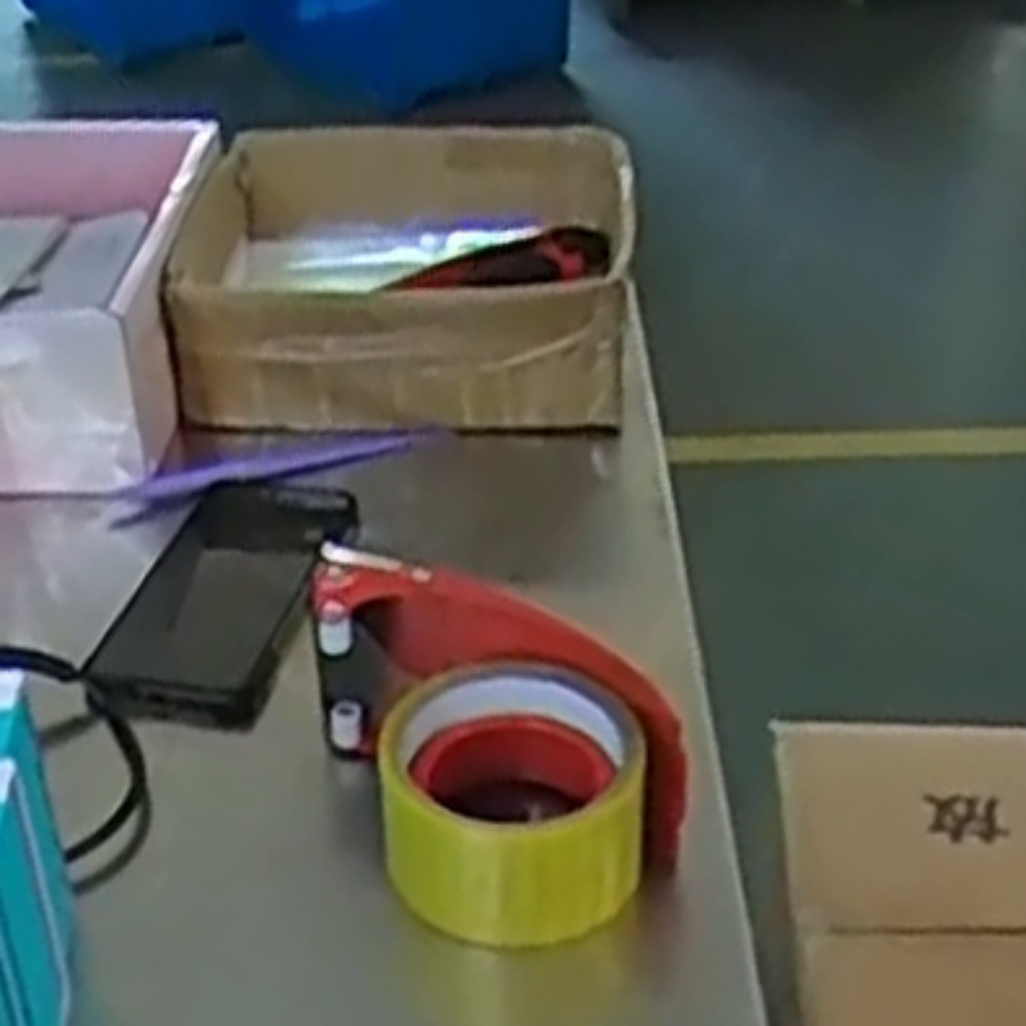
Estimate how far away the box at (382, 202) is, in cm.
99.3
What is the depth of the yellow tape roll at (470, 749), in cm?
66.0
